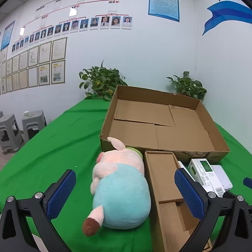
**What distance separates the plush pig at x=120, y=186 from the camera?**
16.8 cm

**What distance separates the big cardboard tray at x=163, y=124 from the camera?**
48.8 cm

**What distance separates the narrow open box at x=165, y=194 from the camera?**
20.5 cm

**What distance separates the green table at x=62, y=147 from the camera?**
37.0 cm

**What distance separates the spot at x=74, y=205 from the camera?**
19.7 cm

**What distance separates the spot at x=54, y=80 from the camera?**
135.4 cm

